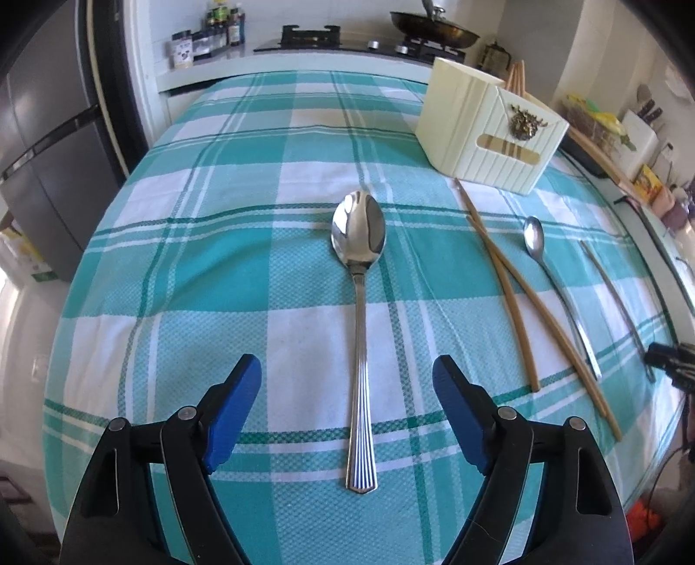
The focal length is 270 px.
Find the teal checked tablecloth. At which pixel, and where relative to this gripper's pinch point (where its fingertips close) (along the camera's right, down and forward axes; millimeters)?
(195, 278), offset (-105, -41, 38)

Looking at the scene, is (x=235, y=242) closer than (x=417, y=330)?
No

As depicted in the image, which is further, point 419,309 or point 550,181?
point 550,181

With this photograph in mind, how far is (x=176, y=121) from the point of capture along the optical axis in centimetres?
32.5

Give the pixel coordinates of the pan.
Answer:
(434, 26)

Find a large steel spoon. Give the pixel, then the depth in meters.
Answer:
[358,313], 0.170 meters

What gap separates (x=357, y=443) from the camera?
125 millimetres

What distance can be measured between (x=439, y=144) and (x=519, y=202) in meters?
0.126

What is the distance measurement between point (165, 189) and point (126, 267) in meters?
0.100

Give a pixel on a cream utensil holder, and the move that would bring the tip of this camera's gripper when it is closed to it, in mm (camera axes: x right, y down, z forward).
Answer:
[486, 130], offset (147, -199, 85)

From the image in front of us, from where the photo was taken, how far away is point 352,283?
0.181 m

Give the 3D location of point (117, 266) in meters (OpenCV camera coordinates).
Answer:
(-0.192, -0.018, 0.165)

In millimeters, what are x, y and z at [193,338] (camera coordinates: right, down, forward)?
(-95, 32, 146)

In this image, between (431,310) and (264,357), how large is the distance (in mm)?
112

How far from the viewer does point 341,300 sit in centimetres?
17.3

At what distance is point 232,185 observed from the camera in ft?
0.742

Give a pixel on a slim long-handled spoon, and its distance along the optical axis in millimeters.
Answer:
(560, 296), 199 millimeters

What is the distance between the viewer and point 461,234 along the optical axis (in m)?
0.224

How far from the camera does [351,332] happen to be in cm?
16.2

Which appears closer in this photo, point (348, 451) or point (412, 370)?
point (348, 451)

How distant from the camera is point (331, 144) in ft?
0.922

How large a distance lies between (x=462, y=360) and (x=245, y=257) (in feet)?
0.540
